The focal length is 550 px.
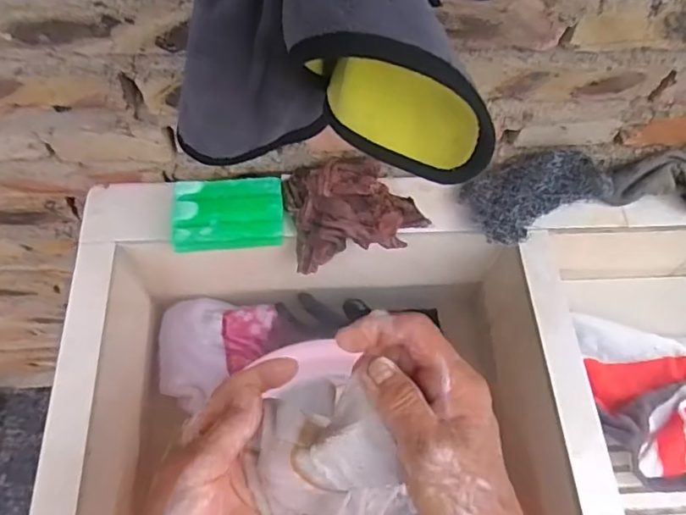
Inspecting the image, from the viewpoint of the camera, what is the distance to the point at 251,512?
0.31 meters

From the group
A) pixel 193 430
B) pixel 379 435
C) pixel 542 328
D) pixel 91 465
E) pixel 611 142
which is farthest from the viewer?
pixel 611 142

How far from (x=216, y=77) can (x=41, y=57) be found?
0.645 ft

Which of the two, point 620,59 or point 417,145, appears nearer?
point 417,145

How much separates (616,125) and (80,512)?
58.6cm

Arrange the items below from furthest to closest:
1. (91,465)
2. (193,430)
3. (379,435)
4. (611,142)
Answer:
(611,142)
(91,465)
(193,430)
(379,435)

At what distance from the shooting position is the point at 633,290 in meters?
0.71

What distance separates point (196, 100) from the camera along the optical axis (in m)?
0.31

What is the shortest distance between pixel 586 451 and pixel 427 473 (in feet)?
0.89

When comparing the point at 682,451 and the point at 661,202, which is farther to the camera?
the point at 661,202

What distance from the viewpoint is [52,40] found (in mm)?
398

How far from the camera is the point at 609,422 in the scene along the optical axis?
1.715 feet

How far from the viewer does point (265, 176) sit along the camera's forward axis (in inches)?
21.95

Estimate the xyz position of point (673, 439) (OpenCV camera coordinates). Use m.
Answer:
(0.313, 0.172, 0.522)

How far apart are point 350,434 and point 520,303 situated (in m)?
0.32

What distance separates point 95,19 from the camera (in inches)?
15.15

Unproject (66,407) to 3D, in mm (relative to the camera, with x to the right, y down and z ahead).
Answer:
(-227, 123, 452)

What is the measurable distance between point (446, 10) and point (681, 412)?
43.5 centimetres

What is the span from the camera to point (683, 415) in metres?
0.53

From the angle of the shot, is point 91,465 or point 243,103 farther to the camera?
point 91,465

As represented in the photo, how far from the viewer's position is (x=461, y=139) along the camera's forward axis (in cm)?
28.9

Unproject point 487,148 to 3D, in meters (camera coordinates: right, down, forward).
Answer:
(0.072, -0.054, 0.274)

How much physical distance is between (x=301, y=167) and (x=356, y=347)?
30.1cm
